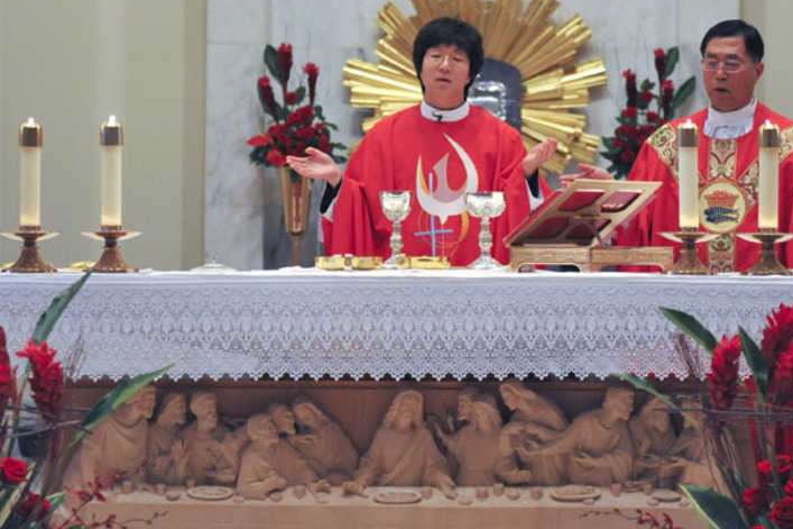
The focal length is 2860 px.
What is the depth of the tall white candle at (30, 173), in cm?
770.9
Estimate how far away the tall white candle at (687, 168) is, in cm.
785.2
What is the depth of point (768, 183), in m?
7.750
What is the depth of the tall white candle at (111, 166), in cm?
774.3
